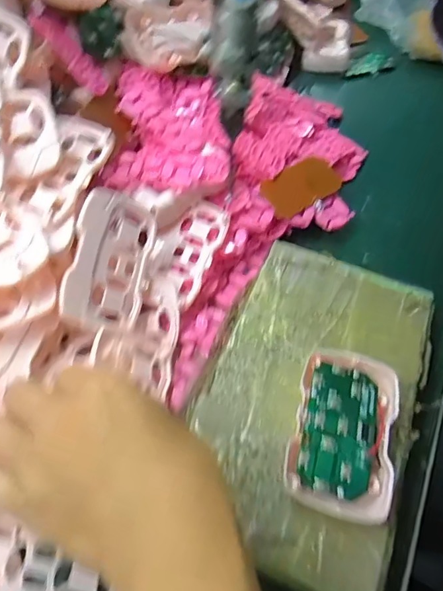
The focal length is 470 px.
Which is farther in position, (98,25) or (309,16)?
(309,16)

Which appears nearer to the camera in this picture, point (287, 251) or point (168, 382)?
point (168, 382)

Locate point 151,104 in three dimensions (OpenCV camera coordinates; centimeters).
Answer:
(-5.9, -15.8, 37.7)

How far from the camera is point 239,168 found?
39.1 cm

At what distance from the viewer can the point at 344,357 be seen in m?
0.291

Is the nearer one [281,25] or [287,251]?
[287,251]

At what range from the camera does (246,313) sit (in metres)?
0.326

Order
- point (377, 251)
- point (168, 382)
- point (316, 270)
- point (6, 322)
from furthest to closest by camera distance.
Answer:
1. point (377, 251)
2. point (316, 270)
3. point (168, 382)
4. point (6, 322)

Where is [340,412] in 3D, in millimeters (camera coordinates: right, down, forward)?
(66, 64, 270)

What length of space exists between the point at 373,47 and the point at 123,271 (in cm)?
48.2

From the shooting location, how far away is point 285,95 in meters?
0.492

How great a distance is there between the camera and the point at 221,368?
29.8cm

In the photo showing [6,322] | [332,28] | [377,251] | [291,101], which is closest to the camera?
[6,322]

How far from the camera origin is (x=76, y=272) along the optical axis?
0.285 metres

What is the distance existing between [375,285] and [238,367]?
0.392 feet

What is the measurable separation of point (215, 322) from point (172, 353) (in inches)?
1.73

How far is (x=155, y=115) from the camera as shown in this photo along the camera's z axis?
0.375m

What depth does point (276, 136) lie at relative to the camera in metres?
0.414

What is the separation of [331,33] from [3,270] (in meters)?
0.516

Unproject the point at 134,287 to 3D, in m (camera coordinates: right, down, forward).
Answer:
(-0.059, -0.007, 0.312)

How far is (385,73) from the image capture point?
550mm

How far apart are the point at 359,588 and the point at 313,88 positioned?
0.499m

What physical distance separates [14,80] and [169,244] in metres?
0.150
